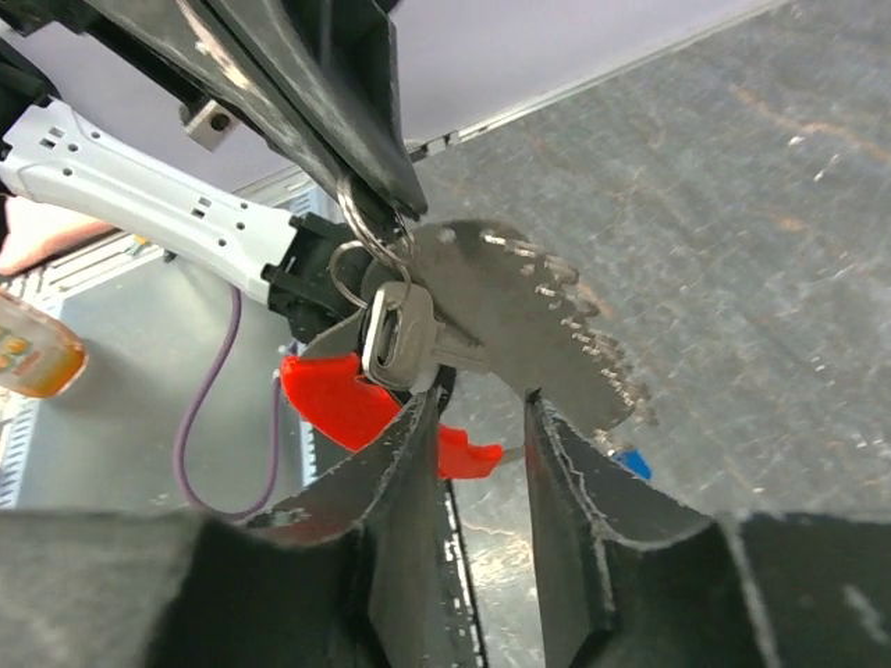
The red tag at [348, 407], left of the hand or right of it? Left
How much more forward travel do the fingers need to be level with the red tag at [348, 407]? About 1.1 centimetres
